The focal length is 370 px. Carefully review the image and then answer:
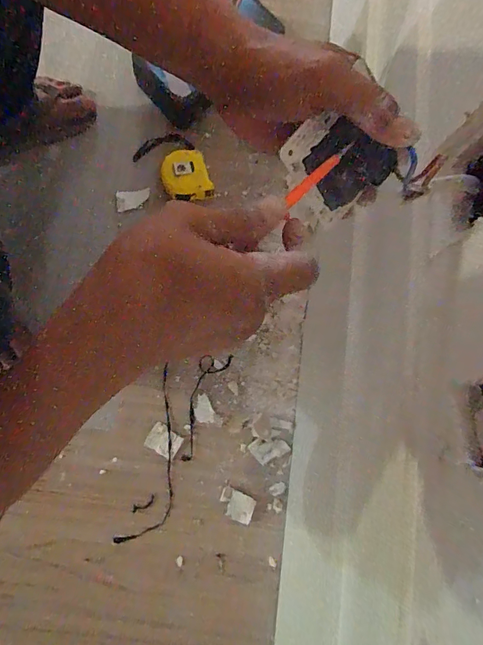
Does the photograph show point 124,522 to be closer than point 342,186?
No

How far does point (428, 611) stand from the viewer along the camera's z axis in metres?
0.26

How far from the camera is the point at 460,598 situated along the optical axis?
242 millimetres

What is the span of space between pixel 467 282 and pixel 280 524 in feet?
1.44

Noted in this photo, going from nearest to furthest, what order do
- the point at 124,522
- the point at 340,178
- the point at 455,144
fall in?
the point at 340,178, the point at 455,144, the point at 124,522

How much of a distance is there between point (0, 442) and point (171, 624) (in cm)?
40.6

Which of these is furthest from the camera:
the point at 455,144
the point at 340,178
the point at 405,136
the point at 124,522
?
the point at 124,522

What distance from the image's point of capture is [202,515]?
545 millimetres

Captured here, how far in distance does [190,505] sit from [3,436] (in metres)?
0.34

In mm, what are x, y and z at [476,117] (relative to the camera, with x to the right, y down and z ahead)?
(171, -152, 281)

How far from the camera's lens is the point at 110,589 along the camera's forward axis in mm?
536

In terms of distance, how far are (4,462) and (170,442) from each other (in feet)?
0.99

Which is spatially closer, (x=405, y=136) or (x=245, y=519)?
(x=405, y=136)

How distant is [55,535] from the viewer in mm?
521

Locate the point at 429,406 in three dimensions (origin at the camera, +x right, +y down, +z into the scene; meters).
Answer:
(0.140, 0.062, 0.295)

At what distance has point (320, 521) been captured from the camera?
0.45m

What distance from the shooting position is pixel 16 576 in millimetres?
502

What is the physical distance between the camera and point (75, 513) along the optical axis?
0.53 metres

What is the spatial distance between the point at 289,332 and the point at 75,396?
1.185 feet

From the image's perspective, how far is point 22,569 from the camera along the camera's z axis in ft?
1.66

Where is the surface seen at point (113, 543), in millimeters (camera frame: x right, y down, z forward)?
(-183, 311, 522)

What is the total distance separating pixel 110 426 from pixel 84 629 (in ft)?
0.87

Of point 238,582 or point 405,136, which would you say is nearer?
point 405,136
